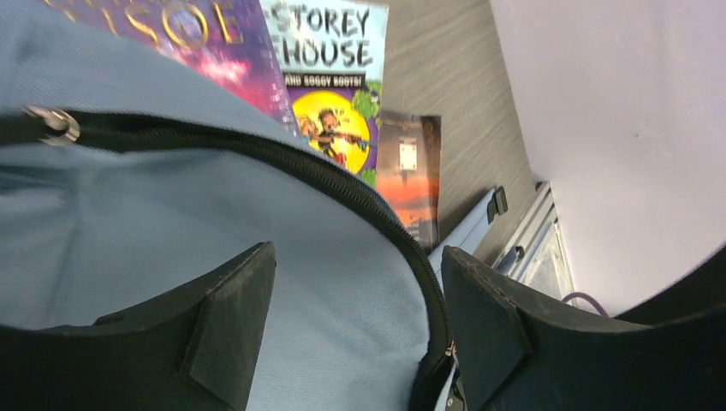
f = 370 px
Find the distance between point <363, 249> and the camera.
18.1 centimetres
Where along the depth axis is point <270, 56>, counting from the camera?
20.9 centimetres
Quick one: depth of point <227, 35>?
19.6 centimetres
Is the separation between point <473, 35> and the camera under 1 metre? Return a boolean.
true
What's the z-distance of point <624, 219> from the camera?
57.3 centimetres
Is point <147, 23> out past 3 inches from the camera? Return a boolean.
true
